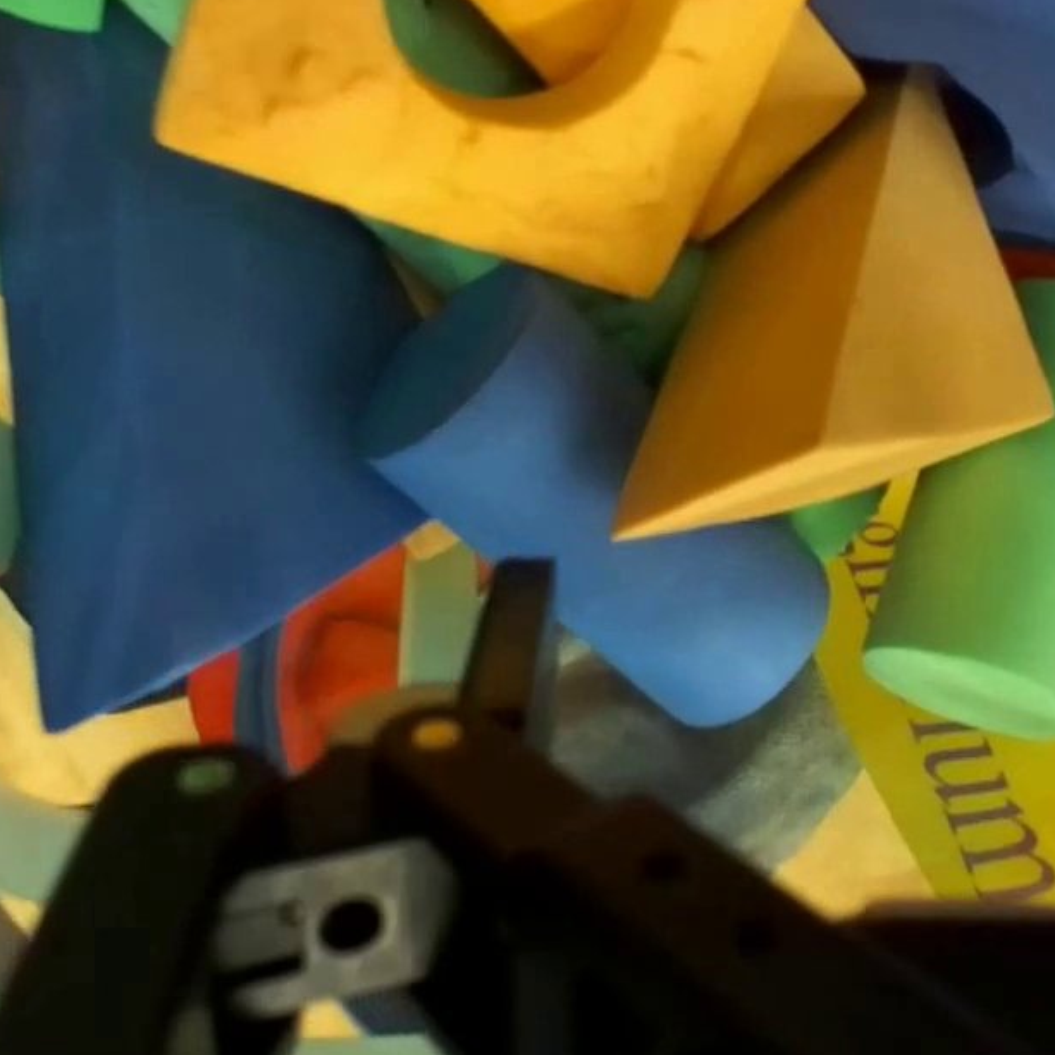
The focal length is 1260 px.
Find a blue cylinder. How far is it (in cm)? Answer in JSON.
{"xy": [508, 407], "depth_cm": 17.9}
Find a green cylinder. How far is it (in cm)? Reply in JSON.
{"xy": [983, 642], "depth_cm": 20.4}
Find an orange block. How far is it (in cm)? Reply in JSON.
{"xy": [852, 372], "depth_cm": 16.8}
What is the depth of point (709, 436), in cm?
17.7
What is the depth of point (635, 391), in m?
0.20
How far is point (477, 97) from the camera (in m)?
0.19
